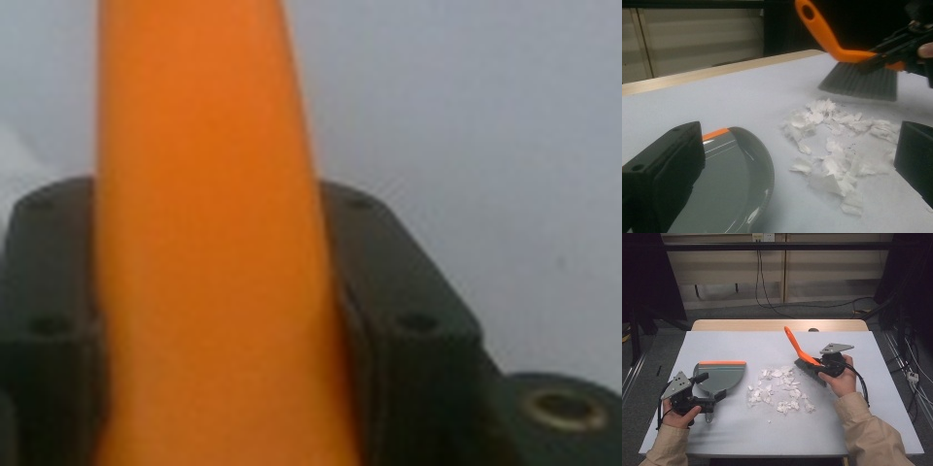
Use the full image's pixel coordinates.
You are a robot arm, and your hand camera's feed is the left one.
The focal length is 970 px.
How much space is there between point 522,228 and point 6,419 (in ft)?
0.52

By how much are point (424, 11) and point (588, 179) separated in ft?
0.20

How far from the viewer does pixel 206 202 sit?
8.0cm

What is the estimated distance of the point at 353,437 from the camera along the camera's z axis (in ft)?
0.26

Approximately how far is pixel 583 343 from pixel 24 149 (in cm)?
11.8

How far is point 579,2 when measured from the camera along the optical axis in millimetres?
259

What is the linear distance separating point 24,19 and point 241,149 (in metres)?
0.17

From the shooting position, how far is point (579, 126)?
0.760 feet

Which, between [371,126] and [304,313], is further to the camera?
[371,126]

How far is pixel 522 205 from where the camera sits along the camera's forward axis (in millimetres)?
215

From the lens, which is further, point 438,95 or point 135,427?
point 438,95

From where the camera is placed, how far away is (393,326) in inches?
3.05

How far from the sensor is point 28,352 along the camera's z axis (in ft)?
0.24

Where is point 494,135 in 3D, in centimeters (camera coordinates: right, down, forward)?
(3.9, -2.2, 22.6)

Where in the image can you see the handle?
(211, 117)

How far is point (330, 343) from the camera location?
0.08 meters

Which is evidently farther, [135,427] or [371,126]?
[371,126]

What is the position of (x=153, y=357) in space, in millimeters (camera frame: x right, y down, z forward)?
(-13, 10, 78)
